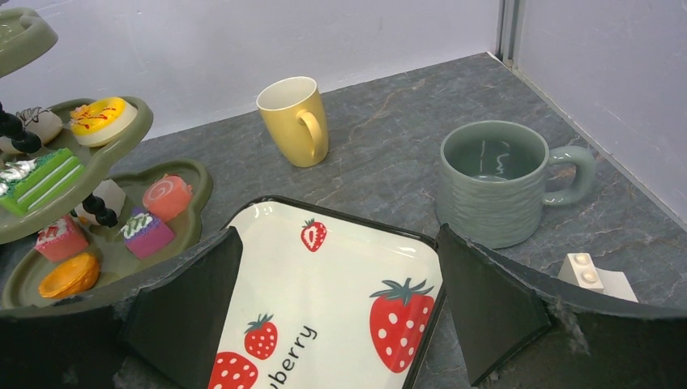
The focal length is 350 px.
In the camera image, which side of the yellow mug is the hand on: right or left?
right
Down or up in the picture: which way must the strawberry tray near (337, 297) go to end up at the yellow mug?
up
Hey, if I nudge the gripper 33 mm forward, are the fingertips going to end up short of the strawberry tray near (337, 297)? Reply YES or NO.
YES
